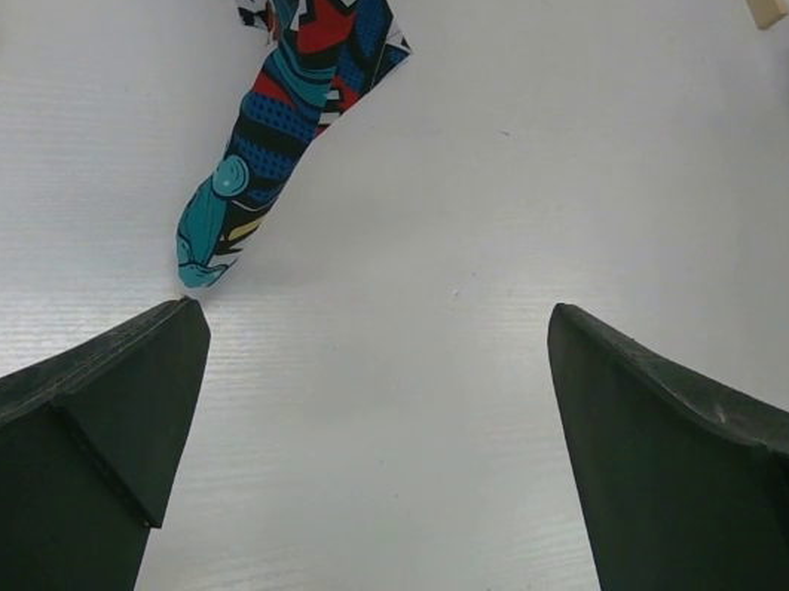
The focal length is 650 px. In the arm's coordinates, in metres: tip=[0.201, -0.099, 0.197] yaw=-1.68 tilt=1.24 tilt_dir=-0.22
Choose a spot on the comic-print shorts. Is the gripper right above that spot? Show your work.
Comic-print shorts: pixel (308, 27)
Where the gripper would land: (261, 394)
Error right in the picture ≈ -0.017 m, ignoring height (the point only appears right of the landing spot because of the viewpoint)
Error up in the picture ≈ 0.089 m
Picture right, in the arm's axes = (cos(yaw), sin(yaw)) = (cos(-1.68), sin(-1.68)) = (-0.109, -0.994)
Picture up, in the arm's axes = (-sin(yaw), cos(yaw)) = (0.994, -0.109)
Move = error right × picture right + error up × picture up = -0.017 × (-0.109, -0.994) + 0.089 × (0.994, -0.109) = (0.090, 0.007) m
Target = tip + move = (0.201, -0.099) + (0.090, 0.007) = (0.291, -0.092) m
Length of the move = √(0.090² + 0.007²) = 0.090 m
Lined up (within 0.02 m)? 0.090 ≥ 0.02, so no
